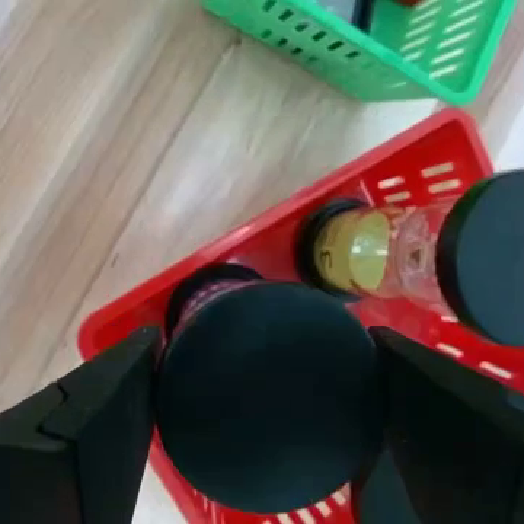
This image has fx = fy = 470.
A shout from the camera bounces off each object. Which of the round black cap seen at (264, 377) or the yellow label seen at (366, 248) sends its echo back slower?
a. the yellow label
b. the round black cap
a
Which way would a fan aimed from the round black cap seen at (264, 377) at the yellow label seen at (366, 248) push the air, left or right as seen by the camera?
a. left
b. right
b
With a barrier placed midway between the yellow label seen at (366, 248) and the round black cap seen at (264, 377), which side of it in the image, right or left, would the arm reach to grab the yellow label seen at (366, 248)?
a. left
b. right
b
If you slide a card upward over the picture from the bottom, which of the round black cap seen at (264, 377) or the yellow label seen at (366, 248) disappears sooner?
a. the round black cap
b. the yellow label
a
